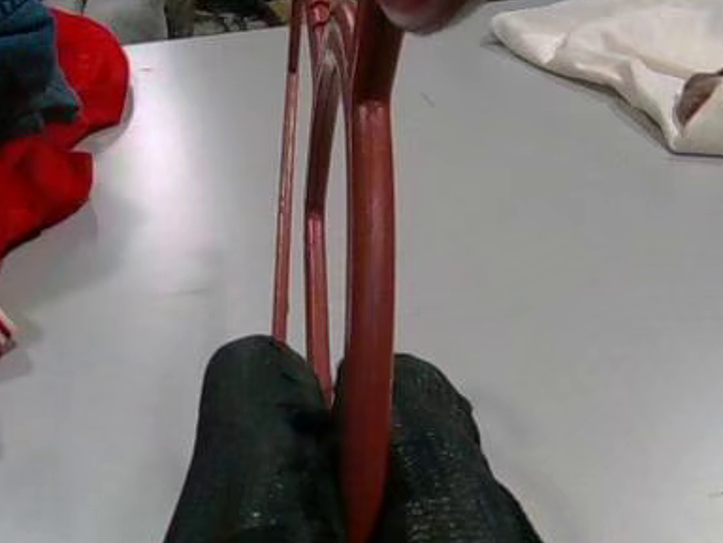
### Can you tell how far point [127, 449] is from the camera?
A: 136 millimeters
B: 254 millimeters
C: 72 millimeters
B

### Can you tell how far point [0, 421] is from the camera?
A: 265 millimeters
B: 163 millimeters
A

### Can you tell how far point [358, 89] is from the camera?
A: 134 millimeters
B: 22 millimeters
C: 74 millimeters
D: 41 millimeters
C

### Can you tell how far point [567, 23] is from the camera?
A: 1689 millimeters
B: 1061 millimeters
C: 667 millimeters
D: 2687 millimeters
C

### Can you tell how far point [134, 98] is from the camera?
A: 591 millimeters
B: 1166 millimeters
A

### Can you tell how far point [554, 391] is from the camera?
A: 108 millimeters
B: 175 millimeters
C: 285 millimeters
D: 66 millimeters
C

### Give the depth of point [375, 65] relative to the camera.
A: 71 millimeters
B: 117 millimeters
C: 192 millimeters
A

